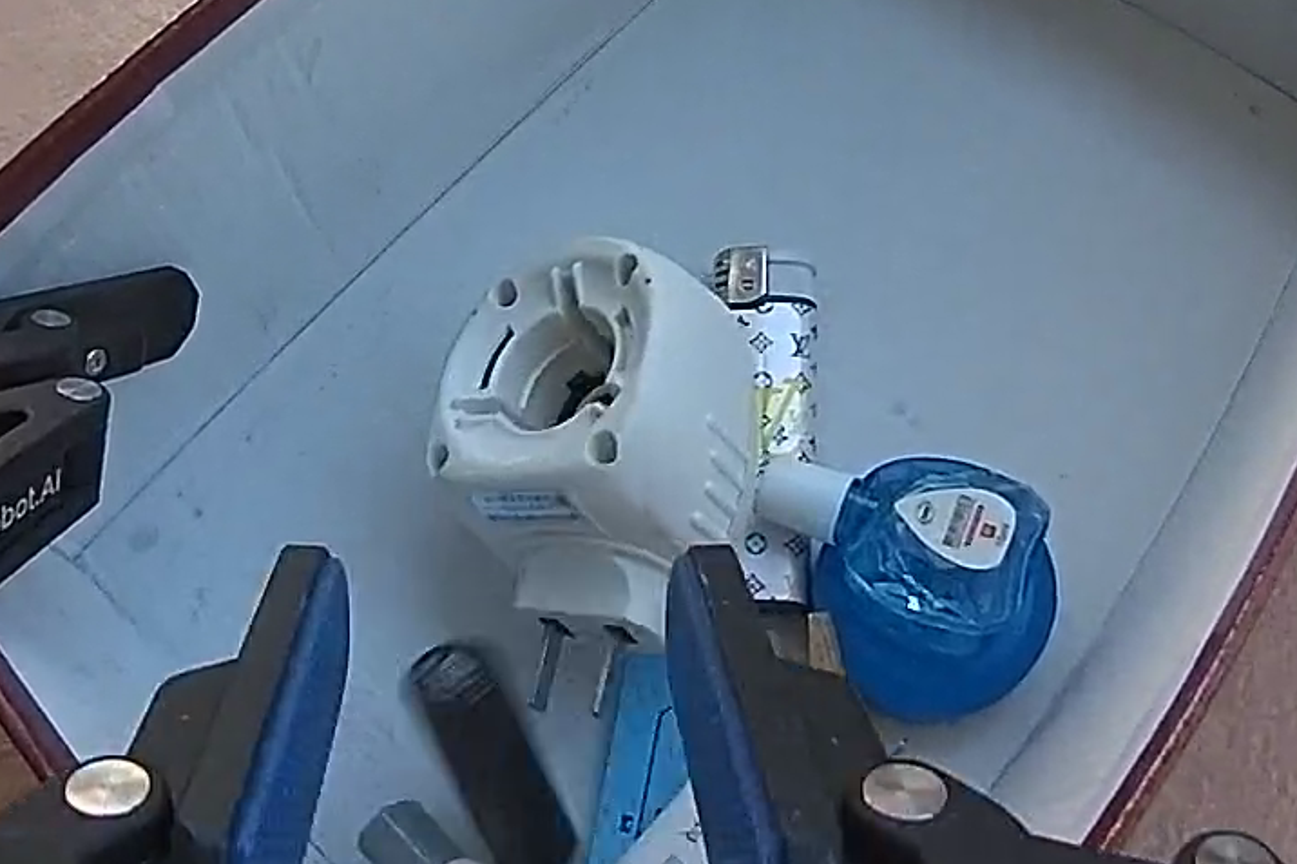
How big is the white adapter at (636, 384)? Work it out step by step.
Actual size ≈ 6.0 cm
Edges: (500, 555), (711, 292)
Size in pixels = √((711 - 500)² + (555 - 292)²) = 337 px
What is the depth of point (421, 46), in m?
0.237
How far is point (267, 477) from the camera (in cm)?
24.7
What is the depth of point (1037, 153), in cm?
25.8
